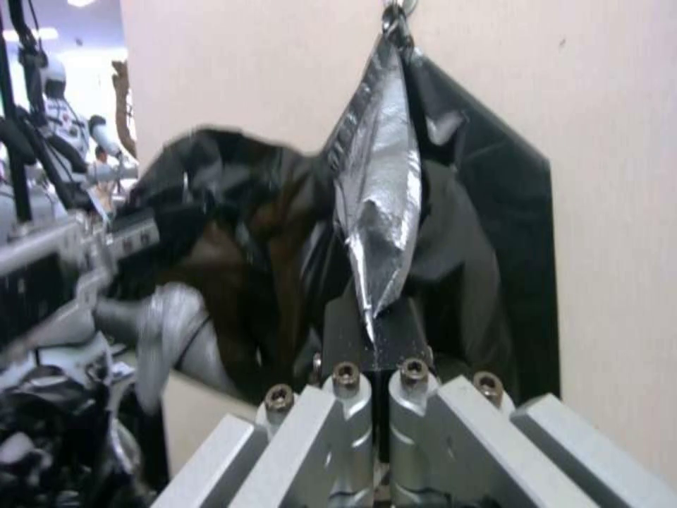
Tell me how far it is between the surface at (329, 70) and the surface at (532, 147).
The real-world distance between the surface at (329, 70) and the surface at (532, 147) is approximately 25.1 centimetres.
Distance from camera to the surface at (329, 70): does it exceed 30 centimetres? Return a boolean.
true
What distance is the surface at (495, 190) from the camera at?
The surface at (495, 190) lies at roughly 35.9 centimetres from the camera.
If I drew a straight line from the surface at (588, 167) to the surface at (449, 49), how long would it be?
The Euclidean distance from the surface at (588, 167) to the surface at (449, 49) measures 16.7 centimetres.
